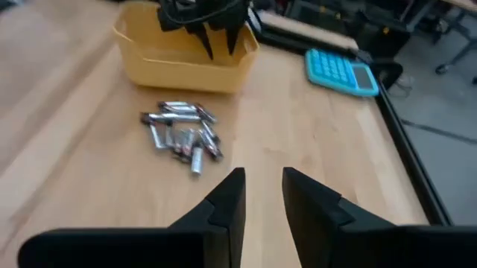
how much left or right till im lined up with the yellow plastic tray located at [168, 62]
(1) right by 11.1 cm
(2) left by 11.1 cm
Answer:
2
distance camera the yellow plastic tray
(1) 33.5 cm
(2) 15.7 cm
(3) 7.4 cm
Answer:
1
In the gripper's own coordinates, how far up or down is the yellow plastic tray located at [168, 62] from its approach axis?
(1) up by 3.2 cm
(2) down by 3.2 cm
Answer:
1
